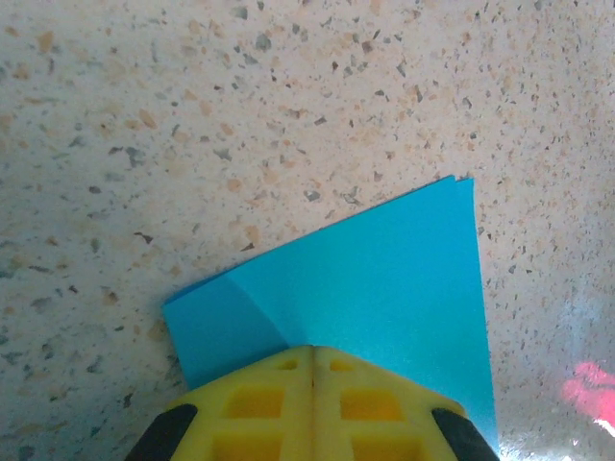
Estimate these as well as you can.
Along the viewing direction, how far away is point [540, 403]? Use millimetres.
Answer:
Somewhere near 163 mm.
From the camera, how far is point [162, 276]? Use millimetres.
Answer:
74 mm or so.
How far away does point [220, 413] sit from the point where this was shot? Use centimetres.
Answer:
The depth is 6.3 cm.
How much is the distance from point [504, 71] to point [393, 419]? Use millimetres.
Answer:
Estimated: 117 mm.
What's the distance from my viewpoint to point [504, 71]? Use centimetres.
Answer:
Close to 12.5 cm.
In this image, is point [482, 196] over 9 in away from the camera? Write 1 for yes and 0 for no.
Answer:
0
